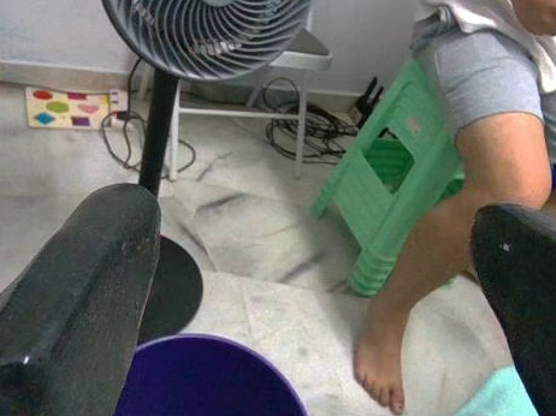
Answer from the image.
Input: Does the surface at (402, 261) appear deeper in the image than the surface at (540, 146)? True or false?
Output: True.
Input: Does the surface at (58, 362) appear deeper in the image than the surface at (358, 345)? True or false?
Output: False.
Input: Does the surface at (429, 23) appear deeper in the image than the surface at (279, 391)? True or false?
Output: True.
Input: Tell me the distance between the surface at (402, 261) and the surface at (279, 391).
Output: 41.6 cm.
